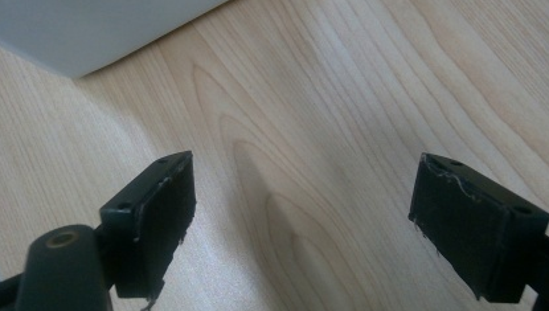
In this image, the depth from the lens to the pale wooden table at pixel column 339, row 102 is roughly 14.0 centimeters.
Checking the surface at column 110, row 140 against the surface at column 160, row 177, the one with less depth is the surface at column 160, row 177.
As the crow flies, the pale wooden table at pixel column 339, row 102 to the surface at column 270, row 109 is 3.4 centimeters.
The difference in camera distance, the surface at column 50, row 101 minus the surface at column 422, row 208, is 5.7 centimeters.
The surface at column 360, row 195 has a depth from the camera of 13.2 centimeters.
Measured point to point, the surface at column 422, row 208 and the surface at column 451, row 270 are 5.6 centimeters apart.
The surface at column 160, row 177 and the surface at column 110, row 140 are 8.3 centimeters apart.
